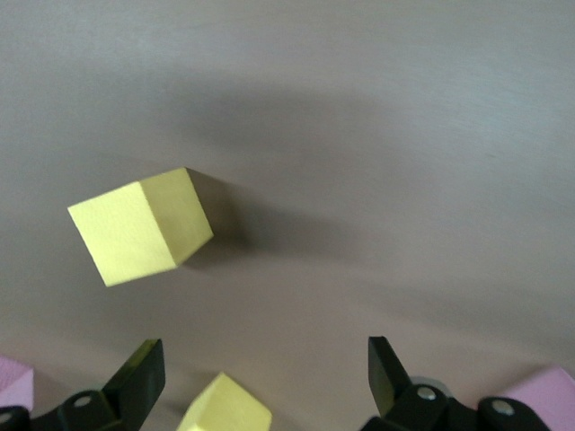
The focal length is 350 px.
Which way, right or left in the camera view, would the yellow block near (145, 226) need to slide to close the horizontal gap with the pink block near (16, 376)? Left.
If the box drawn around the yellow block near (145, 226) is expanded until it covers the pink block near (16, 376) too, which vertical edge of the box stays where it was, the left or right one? Right.
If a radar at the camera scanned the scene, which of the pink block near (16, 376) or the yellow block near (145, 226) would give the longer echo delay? The pink block.
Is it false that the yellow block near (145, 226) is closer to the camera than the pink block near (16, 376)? No.
